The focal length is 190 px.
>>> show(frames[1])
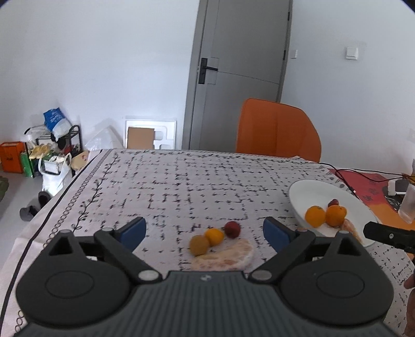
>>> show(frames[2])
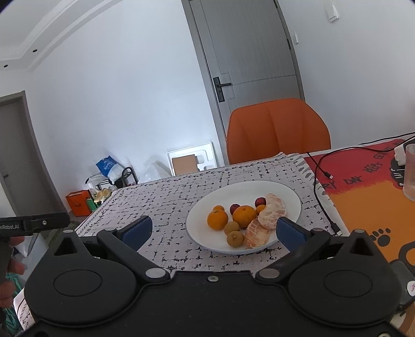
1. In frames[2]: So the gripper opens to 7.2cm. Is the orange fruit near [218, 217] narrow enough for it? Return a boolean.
True
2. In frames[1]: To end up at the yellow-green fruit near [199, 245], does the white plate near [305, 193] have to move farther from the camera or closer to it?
closer
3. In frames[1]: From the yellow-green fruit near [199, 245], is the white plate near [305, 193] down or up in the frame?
up
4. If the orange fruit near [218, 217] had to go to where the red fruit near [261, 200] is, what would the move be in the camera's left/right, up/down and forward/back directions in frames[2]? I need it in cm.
8 to the right, 3 up, 2 forward
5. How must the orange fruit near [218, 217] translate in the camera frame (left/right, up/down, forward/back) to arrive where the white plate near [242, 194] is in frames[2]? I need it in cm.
5 to the right, 3 up, 7 forward
